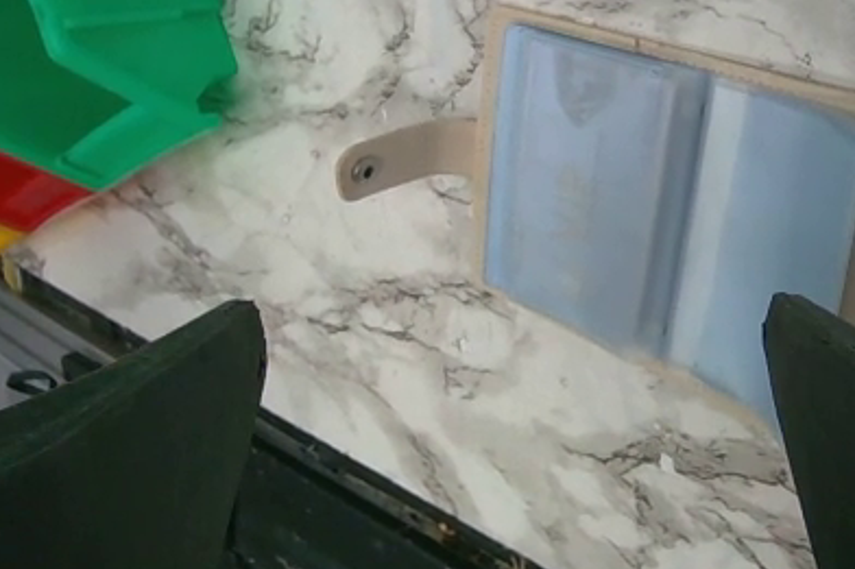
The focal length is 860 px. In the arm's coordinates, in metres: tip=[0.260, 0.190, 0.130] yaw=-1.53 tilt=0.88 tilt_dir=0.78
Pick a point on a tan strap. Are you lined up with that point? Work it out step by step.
Tan strap: pixel (441, 147)
Spot straight below the gripper: (771, 192)
Error right in the image ≈ -0.124 m
Error up in the image ≈ -0.003 m
Image right, in the arm's axes = (cos(yaw), sin(yaw)) = (cos(-1.53), sin(-1.53)) = (0.041, -0.999)
Image up, in the arm's axes = (-sin(yaw), cos(yaw)) = (0.999, 0.041)
Move = error right × image right + error up × image up = -0.124 × (0.041, -0.999) + (-0.003) × (0.999, 0.041) = (-0.008, 0.124) m
Goal = tip + move = (0.260, 0.190) + (-0.008, 0.124) = (0.252, 0.314) m
Length of the move = √((-0.008)² + 0.124²) = 0.124 m
Lined up (within 0.02 m)? 0.124 ≥ 0.02, so no
